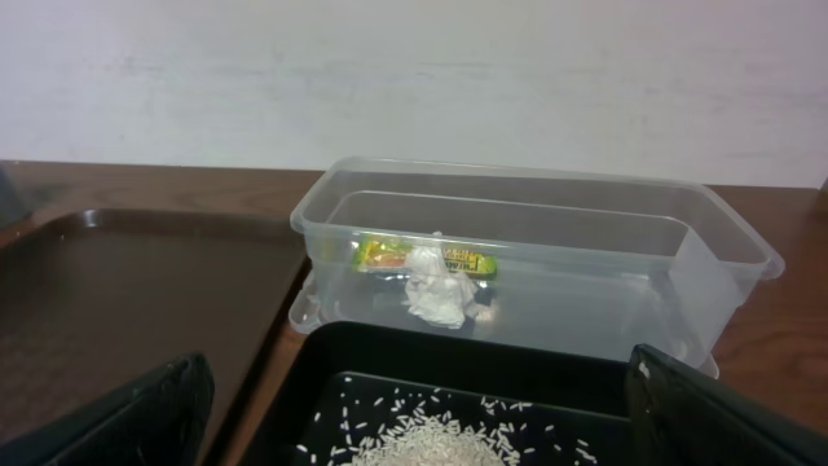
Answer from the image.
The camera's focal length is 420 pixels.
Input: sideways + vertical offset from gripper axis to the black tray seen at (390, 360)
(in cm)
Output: 1.5 centimeters to the left; 12.8 centimeters down
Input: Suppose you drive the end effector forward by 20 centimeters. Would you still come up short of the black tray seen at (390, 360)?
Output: No
